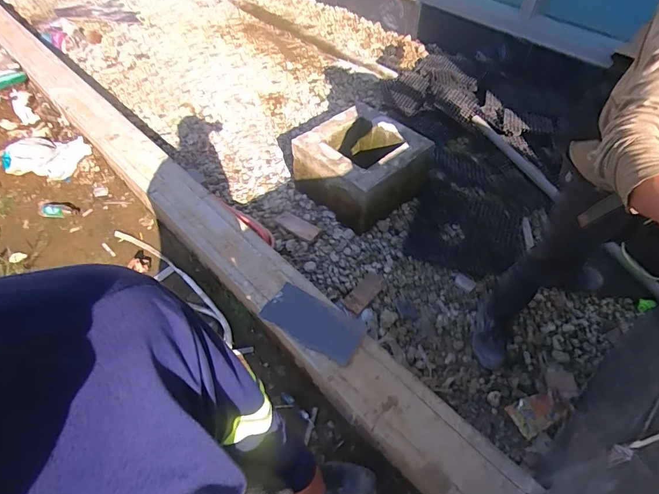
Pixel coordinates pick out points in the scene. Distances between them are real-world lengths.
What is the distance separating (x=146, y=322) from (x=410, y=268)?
65.56 inches

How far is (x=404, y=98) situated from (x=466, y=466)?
7.537 feet

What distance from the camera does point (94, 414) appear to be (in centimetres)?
20.4

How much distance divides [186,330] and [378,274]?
1.56 meters

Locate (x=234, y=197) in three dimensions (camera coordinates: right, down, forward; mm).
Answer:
(-505, -264, 2146)

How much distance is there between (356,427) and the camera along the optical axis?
1.36m

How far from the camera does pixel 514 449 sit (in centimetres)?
135.5

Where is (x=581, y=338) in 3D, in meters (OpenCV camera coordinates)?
(1.003, 0.365, 1.598)

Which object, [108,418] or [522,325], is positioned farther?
[522,325]

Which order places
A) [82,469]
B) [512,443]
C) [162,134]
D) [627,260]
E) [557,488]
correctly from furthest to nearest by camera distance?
[162,134]
[627,260]
[512,443]
[557,488]
[82,469]

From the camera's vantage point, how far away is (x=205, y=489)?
0.27 m

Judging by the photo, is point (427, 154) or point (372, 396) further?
point (427, 154)

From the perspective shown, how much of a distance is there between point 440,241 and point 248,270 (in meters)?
0.93

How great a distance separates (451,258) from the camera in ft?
6.08

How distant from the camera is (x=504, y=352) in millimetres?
1497

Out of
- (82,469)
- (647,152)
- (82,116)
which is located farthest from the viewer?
(82,116)

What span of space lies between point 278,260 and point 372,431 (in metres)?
0.71

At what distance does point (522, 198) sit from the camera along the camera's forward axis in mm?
2048

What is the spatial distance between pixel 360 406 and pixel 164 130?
6.901ft

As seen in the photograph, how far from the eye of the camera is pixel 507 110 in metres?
2.34

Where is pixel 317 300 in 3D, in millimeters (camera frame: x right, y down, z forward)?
(-44, 195, 1454)

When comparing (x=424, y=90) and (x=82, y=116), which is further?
(x=424, y=90)

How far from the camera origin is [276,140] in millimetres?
2430
